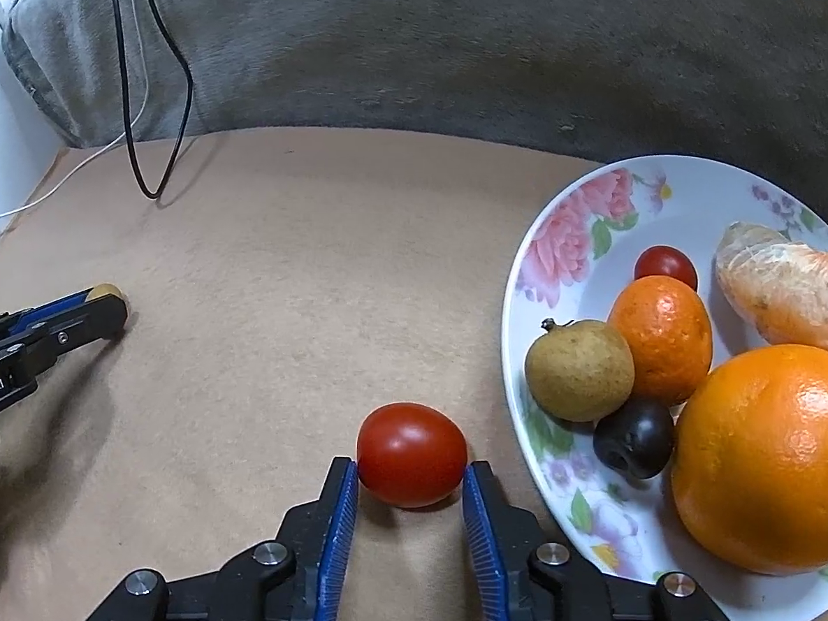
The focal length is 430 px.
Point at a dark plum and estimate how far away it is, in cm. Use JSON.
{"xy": [634, 438], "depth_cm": 10.0}
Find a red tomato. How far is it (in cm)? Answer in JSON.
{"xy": [411, 454], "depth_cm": 11.5}
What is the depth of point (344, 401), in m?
0.150
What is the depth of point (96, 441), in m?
0.158
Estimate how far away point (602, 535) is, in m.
0.097
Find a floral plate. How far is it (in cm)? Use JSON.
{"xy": [570, 237], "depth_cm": 13.9}
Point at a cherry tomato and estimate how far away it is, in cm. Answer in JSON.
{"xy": [666, 265], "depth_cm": 12.8}
